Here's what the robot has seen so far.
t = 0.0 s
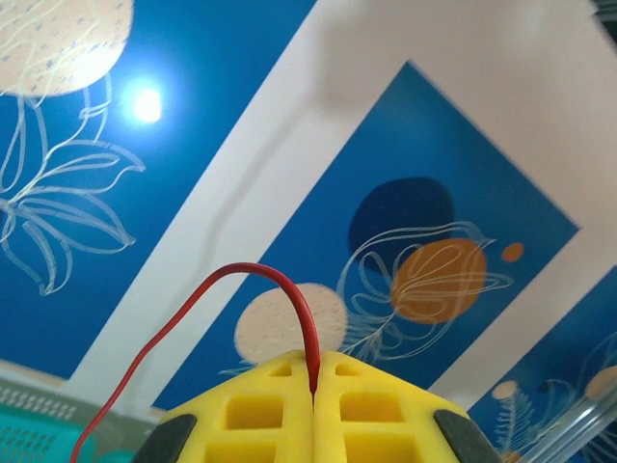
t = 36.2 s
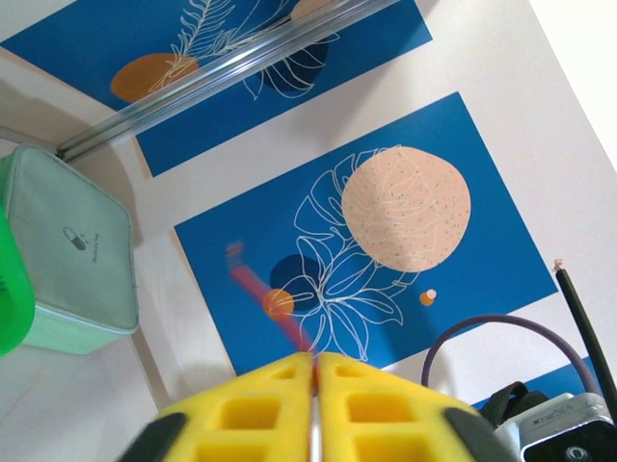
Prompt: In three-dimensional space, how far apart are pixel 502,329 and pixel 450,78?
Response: Around 47.9 cm.

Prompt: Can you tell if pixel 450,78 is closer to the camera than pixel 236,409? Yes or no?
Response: No.

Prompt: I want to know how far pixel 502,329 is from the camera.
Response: Around 68.7 cm.

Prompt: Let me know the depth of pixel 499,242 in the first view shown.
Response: Around 58.7 cm.

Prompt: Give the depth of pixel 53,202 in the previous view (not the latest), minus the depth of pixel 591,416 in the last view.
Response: 27.5 cm.

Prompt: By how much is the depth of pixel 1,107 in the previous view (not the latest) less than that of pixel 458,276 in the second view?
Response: 31.7 cm.

